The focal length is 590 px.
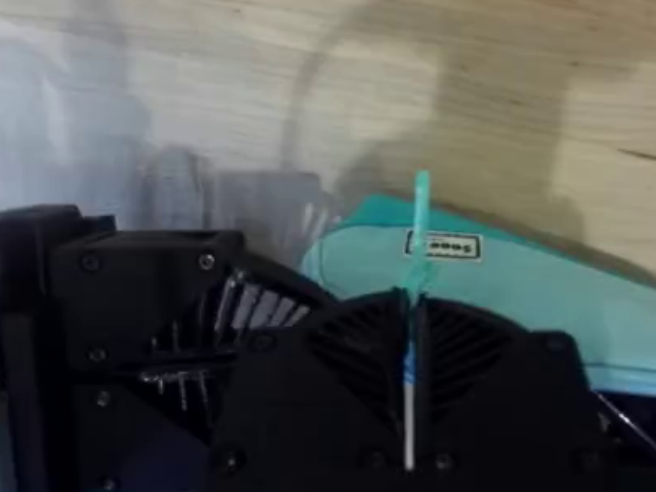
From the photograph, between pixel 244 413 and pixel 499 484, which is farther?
pixel 244 413

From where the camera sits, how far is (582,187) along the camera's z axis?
0.904 feet

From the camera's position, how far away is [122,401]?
19.9 centimetres

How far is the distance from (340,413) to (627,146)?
217 mm

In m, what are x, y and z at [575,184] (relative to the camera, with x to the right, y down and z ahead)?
(0.120, -0.030, 0.276)

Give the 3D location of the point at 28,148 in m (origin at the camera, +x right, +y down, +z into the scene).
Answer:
(-0.150, -0.049, 0.322)

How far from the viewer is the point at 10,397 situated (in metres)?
0.18

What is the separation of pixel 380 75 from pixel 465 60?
0.04 meters

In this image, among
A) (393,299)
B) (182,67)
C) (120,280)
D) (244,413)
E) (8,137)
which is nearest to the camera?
(244,413)

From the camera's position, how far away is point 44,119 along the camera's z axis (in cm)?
31.7

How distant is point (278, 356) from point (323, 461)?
34 mm

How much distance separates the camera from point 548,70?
265 millimetres

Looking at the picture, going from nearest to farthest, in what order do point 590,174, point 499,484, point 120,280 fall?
point 499,484, point 120,280, point 590,174

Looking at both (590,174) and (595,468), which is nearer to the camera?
(595,468)

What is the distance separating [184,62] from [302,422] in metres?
0.22

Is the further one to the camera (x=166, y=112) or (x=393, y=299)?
(x=166, y=112)

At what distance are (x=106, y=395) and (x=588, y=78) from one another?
23.6 centimetres

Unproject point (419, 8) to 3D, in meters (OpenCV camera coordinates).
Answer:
(0.042, -0.109, 0.270)

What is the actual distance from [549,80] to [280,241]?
6.03 inches

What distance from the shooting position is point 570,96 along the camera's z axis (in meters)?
0.27

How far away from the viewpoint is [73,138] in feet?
1.04

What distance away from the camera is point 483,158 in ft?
0.92

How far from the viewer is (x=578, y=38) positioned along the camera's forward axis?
0.26 meters
